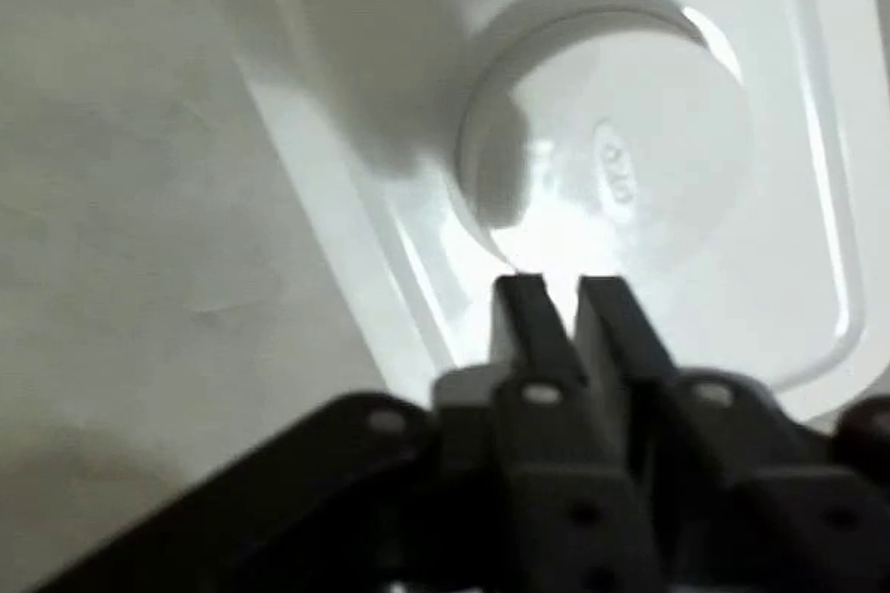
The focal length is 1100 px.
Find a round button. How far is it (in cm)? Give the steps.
Pixel: (604, 154)
Edges: (460, 140), (751, 145)
Apparent span = √((751 - 460)² + (145 - 140)²) = 291 px
True span ≈ 5.3 cm
Distance from the camera = focal length × true span / apparent span = 1100 × 5.3 / 291 = 20.0 cm
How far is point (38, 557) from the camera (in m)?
0.429
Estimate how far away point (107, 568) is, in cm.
9.7
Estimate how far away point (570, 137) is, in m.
0.192
